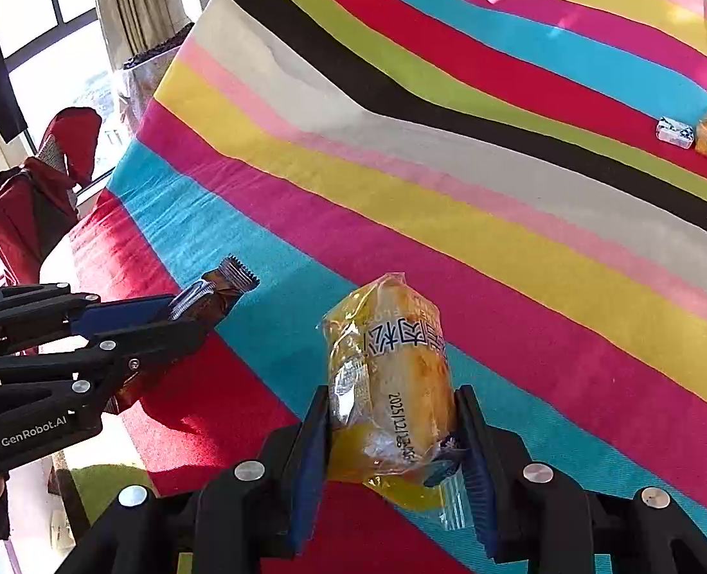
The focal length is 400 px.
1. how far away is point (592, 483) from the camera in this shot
The camera sees point (592, 483) at a depth of 104 mm.
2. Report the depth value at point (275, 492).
Along the camera's viewing axis, point (275, 492) is 73 mm out.
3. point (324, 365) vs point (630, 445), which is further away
Comparing how far point (324, 365) and point (630, 445) are from the camera, the farther is point (324, 365).
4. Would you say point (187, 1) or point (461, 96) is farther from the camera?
Of point (187, 1) and point (461, 96), the one with the larger depth is point (187, 1).
